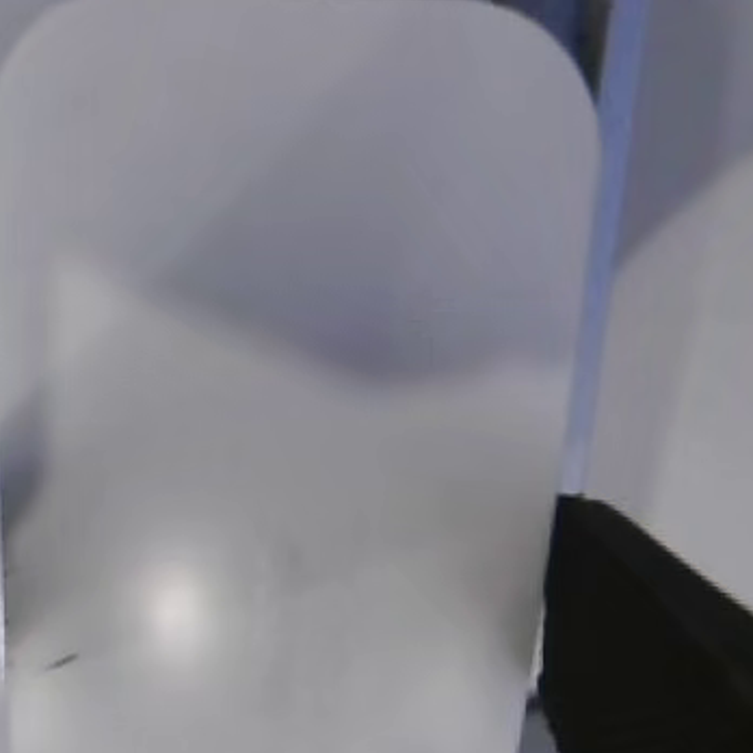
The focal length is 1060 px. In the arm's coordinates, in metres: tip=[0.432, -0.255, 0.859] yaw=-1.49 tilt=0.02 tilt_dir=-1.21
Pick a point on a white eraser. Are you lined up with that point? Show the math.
White eraser: at (286, 366)
Going straight down, the gripper lands at: (246, 568)
Gap right in the image ≈ 0.005 m
Gap up in the image ≈ 0.026 m
Image right, in the arm's axes = (cos(yaw), sin(yaw)) = (cos(-1.49), sin(-1.49)) = (0.081, -0.997)
Image up, in the arm's axes = (-sin(yaw), cos(yaw)) = (0.997, 0.081)
Move = gap right × image right + gap up × image up = 0.005 × (0.081, -0.997) + 0.026 × (0.997, 0.081) = (0.026, -0.003) m
Target = tip + move = (0.432, -0.255) + (0.026, -0.003) = (0.458, -0.258) m
Distance to move = √(0.026² + (-0.003)²) = 0.026 m
Lined up (within 0.02 m)? 0.026 ≥ 0.02, so no
